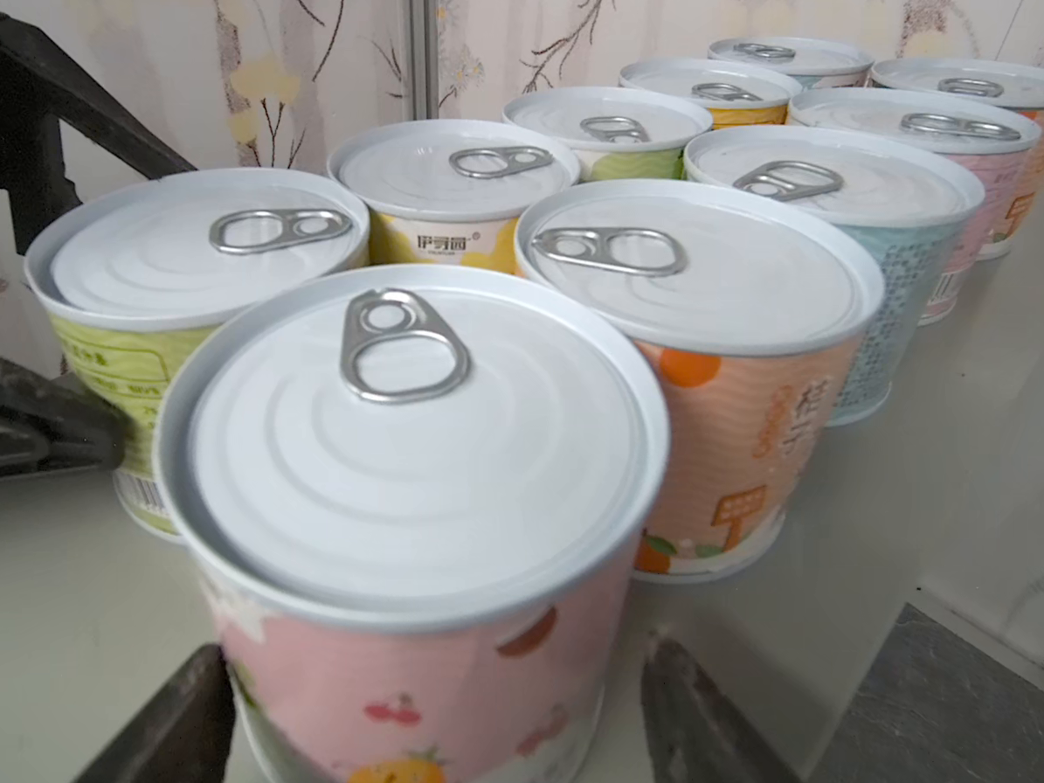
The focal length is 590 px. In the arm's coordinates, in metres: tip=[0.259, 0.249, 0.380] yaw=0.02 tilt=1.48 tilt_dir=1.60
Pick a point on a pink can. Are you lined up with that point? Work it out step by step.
Pink can: at (416, 426)
Spot straight below the gripper: (429, 681)
Offset right in the picture ≈ -0.002 m
Offset up in the picture ≈ 0.015 m
Picture right, in the arm's axes = (cos(yaw), sin(yaw)) = (cos(0.02), sin(0.02)) = (1.000, 0.020)
Picture up, in the arm's axes = (-sin(yaw), cos(yaw)) = (-0.020, 1.000)
Move = offset right × picture right + offset up × picture up = -0.002 × (1.000, 0.020) + 0.015 × (-0.020, 1.000) = (-0.002, 0.015) m
Goal = tip + move = (0.259, 0.249) + (-0.002, 0.015) = (0.257, 0.264) m
Distance to move = √((-0.002)² + 0.015²) = 0.015 m
Lined up (within 0.02 m)? 0.015 < 0.02, so yes
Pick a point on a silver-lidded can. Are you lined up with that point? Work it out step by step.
Silver-lidded can: at (160, 259)
Spot straight below the gripper: (429, 681)
Offset right in the picture ≈ -0.060 m
Offset up in the picture ≈ 0.069 m
Picture right, in the arm's axes = (cos(yaw), sin(yaw)) = (cos(0.02), sin(0.02)) = (1.000, 0.020)
Picture up, in the arm's axes = (-sin(yaw), cos(yaw)) = (-0.020, 1.000)
Move = offset right × picture right + offset up × picture up = -0.060 × (1.000, 0.020) + 0.069 × (-0.020, 1.000) = (-0.061, 0.068) m
Goal = tip + move = (0.259, 0.249) + (-0.061, 0.068) = (0.198, 0.317) m
Distance to move = √((-0.061)² + 0.068²) = 0.091 m
Lined up (within 0.02 m)? 0.091 ≥ 0.02, so no
